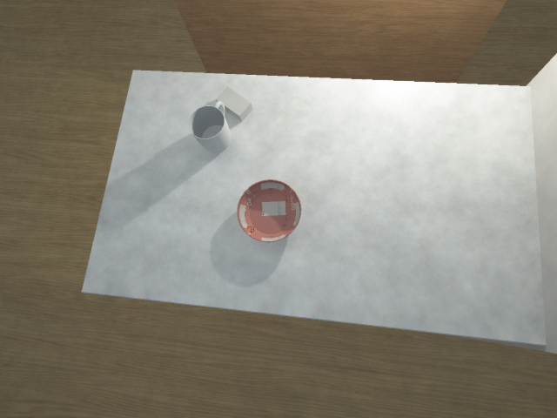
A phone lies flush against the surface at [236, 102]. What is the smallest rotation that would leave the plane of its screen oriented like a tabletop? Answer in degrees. 0
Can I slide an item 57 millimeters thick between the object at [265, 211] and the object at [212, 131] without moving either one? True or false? True.
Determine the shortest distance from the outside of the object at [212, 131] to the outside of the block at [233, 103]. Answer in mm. 8
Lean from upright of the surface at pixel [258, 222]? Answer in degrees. 89
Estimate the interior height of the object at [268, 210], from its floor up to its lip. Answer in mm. 30
